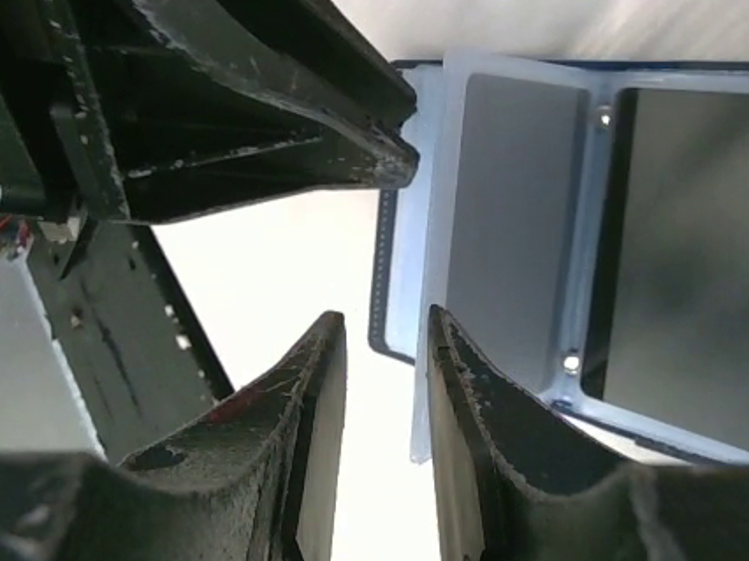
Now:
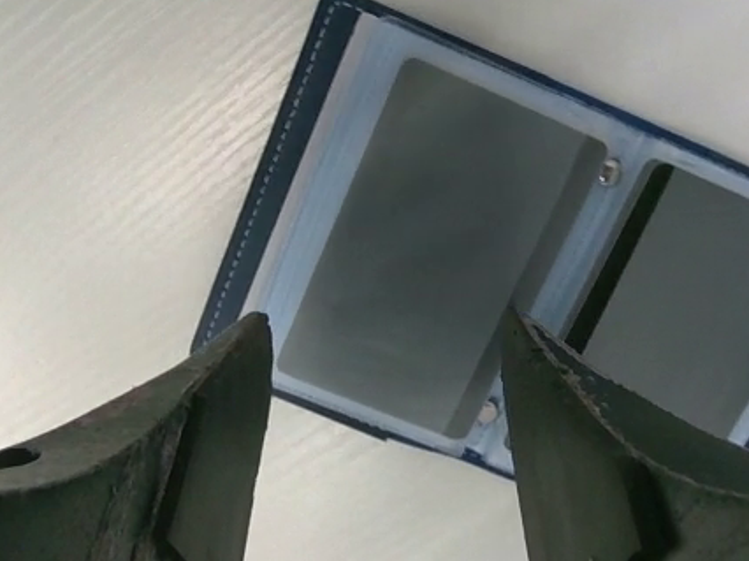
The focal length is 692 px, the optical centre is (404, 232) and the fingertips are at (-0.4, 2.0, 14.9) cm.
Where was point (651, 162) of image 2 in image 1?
[627, 94]
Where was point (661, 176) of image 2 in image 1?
[630, 101]
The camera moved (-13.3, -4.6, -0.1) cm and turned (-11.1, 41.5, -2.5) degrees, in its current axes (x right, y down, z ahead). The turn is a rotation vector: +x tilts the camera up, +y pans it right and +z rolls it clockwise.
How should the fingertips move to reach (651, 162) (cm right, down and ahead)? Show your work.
In image 1: (627, 94)
Lens distortion: small
Corrected for the turn = (627, 94) rotated by (11.1, -41.5, 2.5) degrees = (107, -68)
Shift in x = 107 − 651 = -544 px
Pixels from centre = 107 − 404 = -297 px
Depth = (focal length × move right − pixels from centre × move ahead) / shift = (692 × (-13.3) − (-297) × (-0.1)) / (-544) = (-9203.6 − 29.7) / (-544) = -9233.3 / (-544) = 17.0 cm
Right of the camera = (x − centre x) × depth / focal length = (651 − 404) × 17.0 / 692 = 6.1 cm
Down from the camera = (y − centre y) × depth / focal length = (162 − 232) × 17.0 / 692 = -1.7 cm
Offset = (right, down, depth) − fingertips = (6.1, -1.7, 17.0) − (-0.4, 2.0, 14.9) = (6.5, -3.7, 2.1) cm
Between the fingers? no
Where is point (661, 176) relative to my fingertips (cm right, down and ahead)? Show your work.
In image 1: (630, 101)
Lens distortion: small
Corrected for the turn = (630, 101) rotated by (11.1, -41.5, 2.5) degrees = (110, -59)
Shift in x = 110 − 661 = -551 px
Pixels from centre = 110 − 404 = -294 px
Depth = (focal length × move right − pixels from centre × move ahead) / shift = (692 × (-13.3) − (-294) × (-0.1)) / (-551) = (-9203.6 − 29.4) / (-551) = -9233 / (-551) = 16.8 cm
Right of the camera = (x − centre x) × depth / focal length = (661 − 404) × 16.8 / 692 = 6.2 cm
Down from the camera = (y − centre y) × depth / focal length = (176 − 232) × 16.8 / 692 = -1.4 cm
Offset = (right, down, depth) − fingertips = (6.2, -1.4, 16.8) − (-0.4, 2.0, 14.9) = (6.6, -3.4, 1.9) cm
Between the fingers? no
